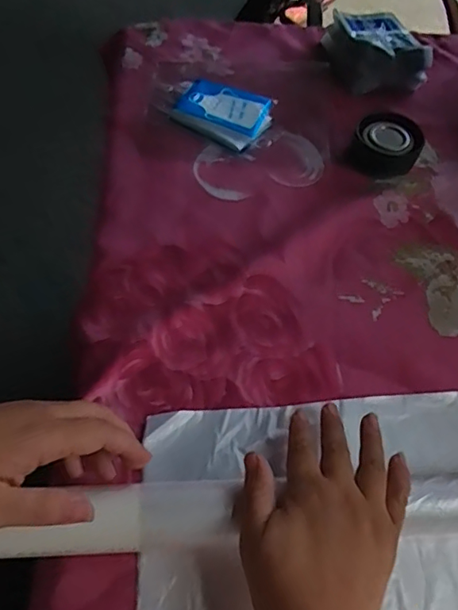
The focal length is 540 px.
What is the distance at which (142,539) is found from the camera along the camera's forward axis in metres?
0.33

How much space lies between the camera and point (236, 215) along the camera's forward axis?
49.3cm

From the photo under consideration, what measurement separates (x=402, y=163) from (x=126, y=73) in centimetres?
31.8

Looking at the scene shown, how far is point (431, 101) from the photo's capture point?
60.3 centimetres

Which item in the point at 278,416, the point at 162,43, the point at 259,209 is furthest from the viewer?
the point at 162,43

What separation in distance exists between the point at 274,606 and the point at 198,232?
30.5 centimetres

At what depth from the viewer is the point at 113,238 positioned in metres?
0.48

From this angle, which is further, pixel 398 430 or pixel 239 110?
pixel 239 110

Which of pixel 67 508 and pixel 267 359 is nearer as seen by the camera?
pixel 67 508

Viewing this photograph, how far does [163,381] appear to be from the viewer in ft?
1.34

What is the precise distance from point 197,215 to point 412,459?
10.76 inches

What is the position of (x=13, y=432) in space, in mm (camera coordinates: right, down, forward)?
(-115, 68, 288)

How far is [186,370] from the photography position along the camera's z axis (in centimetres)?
41.5

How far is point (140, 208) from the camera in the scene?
494 mm

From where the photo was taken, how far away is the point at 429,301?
0.46m

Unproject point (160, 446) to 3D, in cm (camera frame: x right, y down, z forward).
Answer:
(-4.8, 9.8, 37.6)

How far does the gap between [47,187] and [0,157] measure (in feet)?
0.51

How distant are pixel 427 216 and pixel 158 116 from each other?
0.953ft

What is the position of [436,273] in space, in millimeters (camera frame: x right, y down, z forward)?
(184, -28, 478)

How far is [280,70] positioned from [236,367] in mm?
368

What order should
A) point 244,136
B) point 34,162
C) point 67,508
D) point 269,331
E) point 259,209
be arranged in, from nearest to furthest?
point 67,508, point 269,331, point 259,209, point 244,136, point 34,162

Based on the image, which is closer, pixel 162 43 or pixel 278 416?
pixel 278 416

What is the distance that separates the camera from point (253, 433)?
1.267 ft
